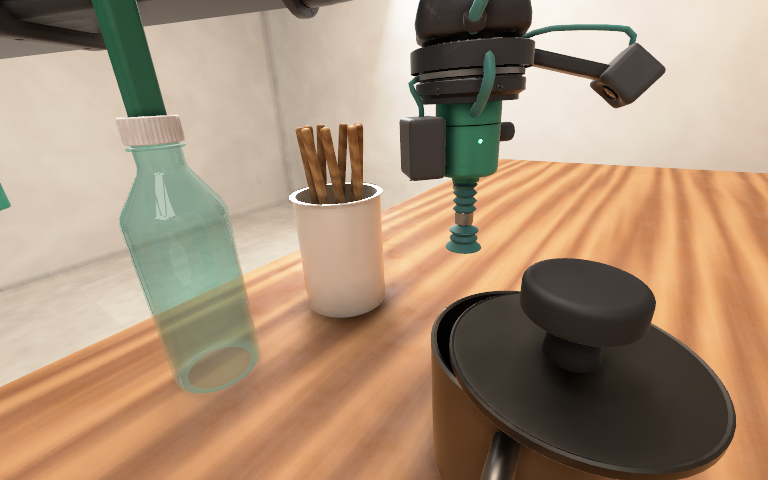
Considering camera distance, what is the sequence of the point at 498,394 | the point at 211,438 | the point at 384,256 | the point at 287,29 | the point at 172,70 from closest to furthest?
the point at 498,394 < the point at 211,438 < the point at 384,256 < the point at 172,70 < the point at 287,29

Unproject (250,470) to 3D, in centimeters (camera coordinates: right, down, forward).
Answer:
(-8.0, 13.9, 20.4)

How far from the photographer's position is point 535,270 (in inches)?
5.88

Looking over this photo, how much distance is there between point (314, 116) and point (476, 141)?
124.17 inches

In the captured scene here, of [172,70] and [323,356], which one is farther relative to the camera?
[172,70]

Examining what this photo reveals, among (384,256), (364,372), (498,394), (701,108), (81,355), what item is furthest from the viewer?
(701,108)

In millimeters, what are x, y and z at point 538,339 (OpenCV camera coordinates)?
(75, 48, 164)

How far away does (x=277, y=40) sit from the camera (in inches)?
119.73

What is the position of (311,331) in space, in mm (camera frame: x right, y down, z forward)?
(-70, 88, 327)

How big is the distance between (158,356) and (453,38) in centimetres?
34.1

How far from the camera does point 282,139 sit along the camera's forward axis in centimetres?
344.5

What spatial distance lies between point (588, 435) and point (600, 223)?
1.746 ft

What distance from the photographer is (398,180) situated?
278.3 centimetres

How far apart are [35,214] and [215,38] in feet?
5.89

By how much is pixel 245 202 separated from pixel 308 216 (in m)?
3.21

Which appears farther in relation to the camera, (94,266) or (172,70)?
(172,70)

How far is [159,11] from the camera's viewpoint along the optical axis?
0.22m

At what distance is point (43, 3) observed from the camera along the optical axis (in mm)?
204

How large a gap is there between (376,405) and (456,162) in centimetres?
17.7

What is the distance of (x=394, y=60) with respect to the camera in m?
2.45

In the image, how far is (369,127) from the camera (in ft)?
9.11

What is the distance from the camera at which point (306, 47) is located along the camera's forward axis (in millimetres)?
2878
